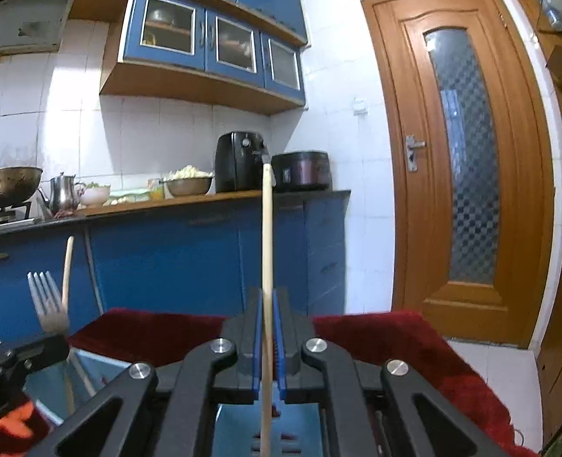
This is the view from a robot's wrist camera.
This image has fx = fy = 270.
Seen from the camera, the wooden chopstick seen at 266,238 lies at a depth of 14 cm.
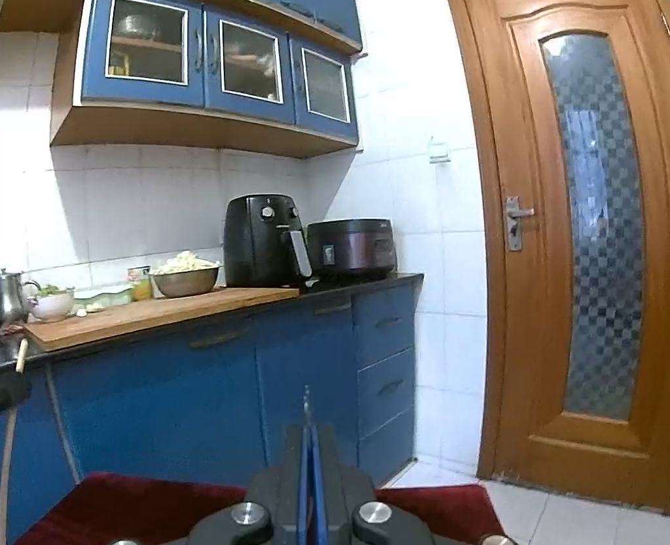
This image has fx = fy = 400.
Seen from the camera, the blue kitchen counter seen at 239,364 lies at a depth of 87 cm.
